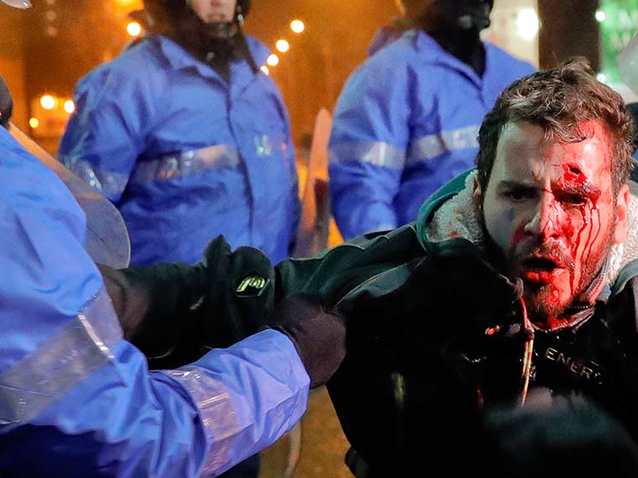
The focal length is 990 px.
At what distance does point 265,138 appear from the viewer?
13.4ft

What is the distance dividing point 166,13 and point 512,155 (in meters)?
2.41

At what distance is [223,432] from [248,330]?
538 mm

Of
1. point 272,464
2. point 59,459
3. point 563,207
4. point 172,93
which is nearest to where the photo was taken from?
point 59,459

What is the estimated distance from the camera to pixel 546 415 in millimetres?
2191

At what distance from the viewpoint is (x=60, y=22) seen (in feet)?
38.7

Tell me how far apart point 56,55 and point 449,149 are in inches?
321

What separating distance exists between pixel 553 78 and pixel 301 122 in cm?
2087

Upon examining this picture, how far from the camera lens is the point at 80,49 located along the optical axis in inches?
478

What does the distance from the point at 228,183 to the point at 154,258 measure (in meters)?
0.41

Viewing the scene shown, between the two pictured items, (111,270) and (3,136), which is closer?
(3,136)

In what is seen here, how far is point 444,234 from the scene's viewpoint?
7.98ft

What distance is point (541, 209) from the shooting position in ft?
7.32

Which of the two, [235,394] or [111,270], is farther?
[111,270]

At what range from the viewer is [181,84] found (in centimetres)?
396

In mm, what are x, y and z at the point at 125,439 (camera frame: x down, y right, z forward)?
(318, -304, 1595)

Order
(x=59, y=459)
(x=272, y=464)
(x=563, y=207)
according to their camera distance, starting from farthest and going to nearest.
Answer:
(x=272, y=464), (x=563, y=207), (x=59, y=459)

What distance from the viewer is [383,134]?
4089 millimetres

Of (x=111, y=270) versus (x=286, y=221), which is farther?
(x=286, y=221)

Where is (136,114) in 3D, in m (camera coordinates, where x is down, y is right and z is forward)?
(-0.47, -0.69, 3.86)

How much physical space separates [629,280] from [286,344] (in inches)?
32.9

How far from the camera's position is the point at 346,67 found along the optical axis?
65.5 feet

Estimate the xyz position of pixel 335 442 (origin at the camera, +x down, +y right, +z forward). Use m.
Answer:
(1.21, 0.10, 5.90)
